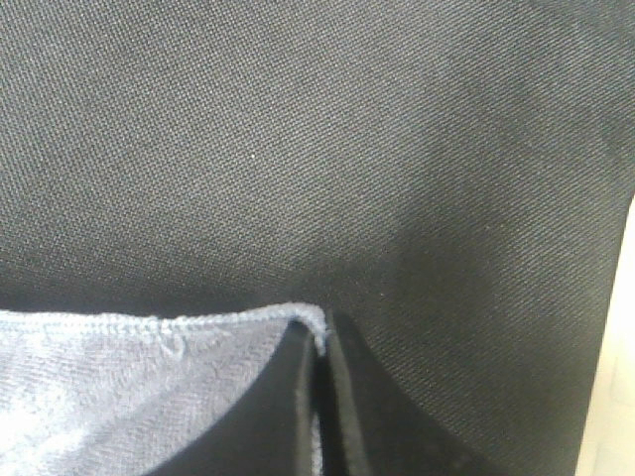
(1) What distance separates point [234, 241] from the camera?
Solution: 18 centimeters.
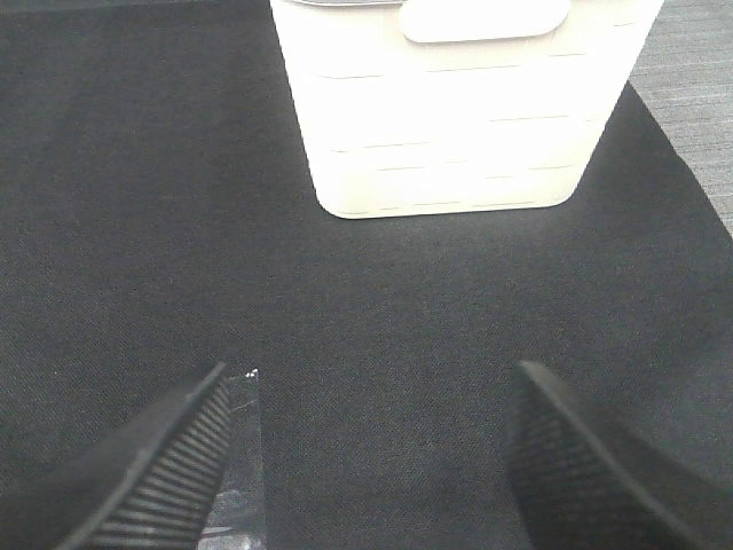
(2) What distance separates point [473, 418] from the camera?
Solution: 36 centimeters.
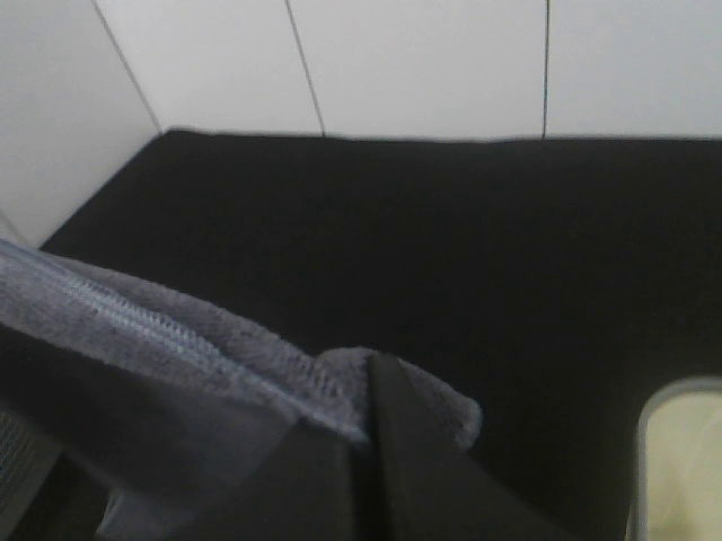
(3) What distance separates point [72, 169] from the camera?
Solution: 89 centimeters.
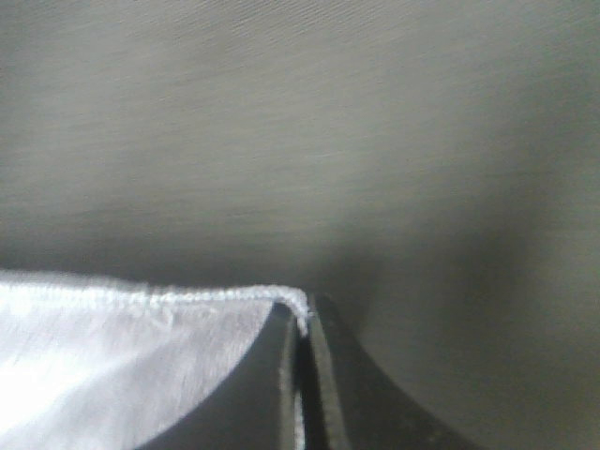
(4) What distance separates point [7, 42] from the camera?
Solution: 20 centimeters.
